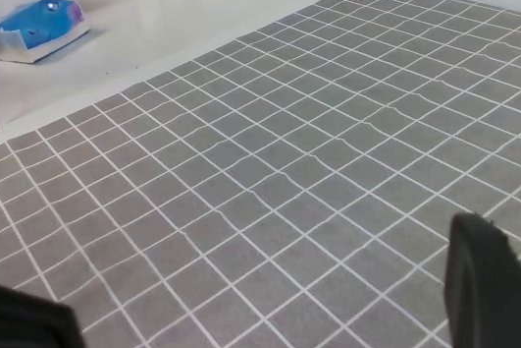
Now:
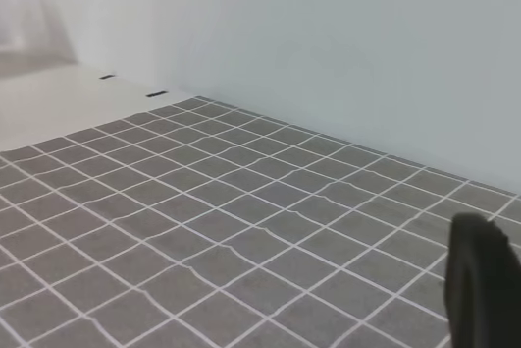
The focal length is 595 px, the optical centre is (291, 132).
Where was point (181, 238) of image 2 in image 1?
[383, 90]
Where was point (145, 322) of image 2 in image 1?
[375, 141]
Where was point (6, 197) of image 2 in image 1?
[256, 69]
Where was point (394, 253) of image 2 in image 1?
out of view
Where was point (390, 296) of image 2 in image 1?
out of view
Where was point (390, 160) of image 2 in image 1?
out of view
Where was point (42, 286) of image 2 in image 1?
[304, 123]
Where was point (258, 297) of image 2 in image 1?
[445, 125]
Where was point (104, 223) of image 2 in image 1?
[328, 83]
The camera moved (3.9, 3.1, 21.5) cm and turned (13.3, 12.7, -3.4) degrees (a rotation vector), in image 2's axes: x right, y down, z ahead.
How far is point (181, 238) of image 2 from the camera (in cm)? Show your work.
Same point in image 1: (383, 90)
Lens distortion: small
Without the rotation = (383, 90) rotated by (-13.3, -12.7, 3.4) degrees = (248, 231)
Disparity in x = 248 − 181 = 67 px
Pixels from centre = 248 − 291 = -43 px
Depth = (focal length × move right − pixels from centre × move ahead) / disparity = (595 × 3.9 − (-43) × 21.5) / 67 = (2320.5 − (-924.5)) / 67 = 3245 / 67 = 48.4 cm
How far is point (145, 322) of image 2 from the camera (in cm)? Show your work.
Same point in image 1: (375, 141)
Lens distortion: small
Without the rotation = (375, 141) rotated by (-13.3, -12.7, 3.4) degrees = (238, 283)
Disparity in x = 238 − 145 = 93 px
Pixels from centre = 238 − 291 = -53 px
Depth = (focal length × move right − pixels from centre × move ahead) / disparity = (595 × 3.9 − (-53) × 21.5) / 93 = (2320.5 − (-1139.5)) / 93 = 3460 / 93 = 37.2 cm
